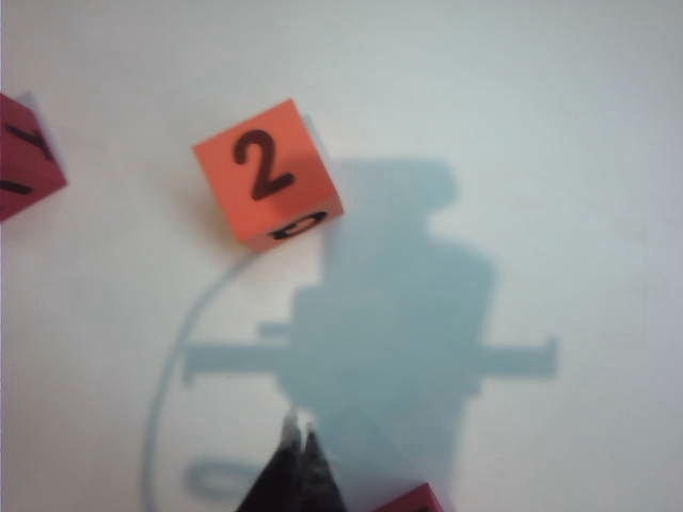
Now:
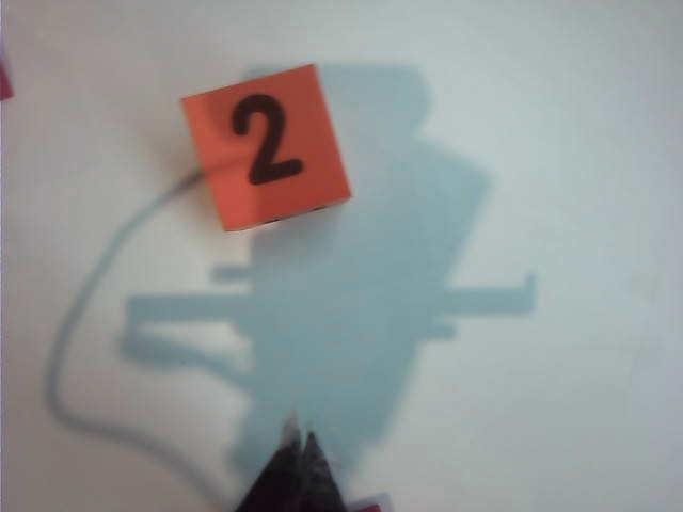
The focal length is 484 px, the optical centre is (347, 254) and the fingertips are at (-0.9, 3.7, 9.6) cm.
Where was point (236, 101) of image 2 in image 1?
[235, 139]
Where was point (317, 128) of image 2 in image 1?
[301, 146]
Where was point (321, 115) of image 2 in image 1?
[303, 135]
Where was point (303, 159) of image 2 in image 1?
[293, 172]
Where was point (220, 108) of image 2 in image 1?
[223, 147]
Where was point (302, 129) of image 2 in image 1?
[289, 150]
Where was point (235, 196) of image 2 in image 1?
[243, 213]
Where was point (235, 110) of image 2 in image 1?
[235, 146]
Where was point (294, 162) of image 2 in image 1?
[286, 176]
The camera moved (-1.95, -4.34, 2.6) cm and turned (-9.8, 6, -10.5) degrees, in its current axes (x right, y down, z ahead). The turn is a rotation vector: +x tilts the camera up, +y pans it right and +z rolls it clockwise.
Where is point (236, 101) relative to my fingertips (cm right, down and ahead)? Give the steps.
In image 1: (235, 139)
Lens distortion: small
With the camera's turn undone = (235, 139) rotated by (9.8, -6, 10.5) degrees = (205, 17)
Parallax in y = 17 - 101 = -84 px
Pixels from centre = 17 - 254 = -237 px
Depth = (focal length * move down - pixels from centre * move ahead) / parallax = (484 * (-4.34) - (-237) * 2.6) / (-84) = (-2100.56 - (-616.2)) / (-84) = -1484.36 / (-84) = 17.7 cm
Right of the camera = (x - centre x) * depth / focal length = (236 - 347) * 17.7 / 484 = -4.1 cm
Down from the camera = (y - centre y) * depth / focal length = (101 - 254) * 17.7 / 484 = -5.6 cm
From the fingertips = (right, down, depth) - fingertips = (-4.1, -5.6, 17.7) - (-0.9, 3.7, 9.6) = (-3.2, -9.3, 8.1) cm
Between the fingers? no
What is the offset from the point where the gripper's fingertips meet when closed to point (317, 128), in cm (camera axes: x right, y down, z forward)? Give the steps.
In image 1: (301, 146)
Lens distortion: small
With the camera's turn undone = (301, 146) rotated by (9.8, -6, 10.5) degrees = (275, 41)
Parallax in y = 41 - 128 = -87 px
Pixels from centre = 41 - 254 = -213 px
Depth = (focal length * move down - pixels from centre * move ahead) / parallax = (484 * (-4.34) - (-213) * 2.6) / (-87) = (-2100.56 - (-553.8)) / (-87) = -1546.76 / (-87) = 17.8 cm
Right of the camera = (x - centre x) * depth / focal length = (317 - 347) * 17.8 / 484 = -1.1 cm
Down from the camera = (y - centre y) * depth / focal length = (128 - 254) * 17.8 / 484 = -4.6 cm
From the fingertips = (right, down, depth) - fingertips = (-1.1, -4.6, 17.8) - (-0.9, 3.7, 9.6) = (-0.2, -8.3, 8.2) cm
Between the fingers? no
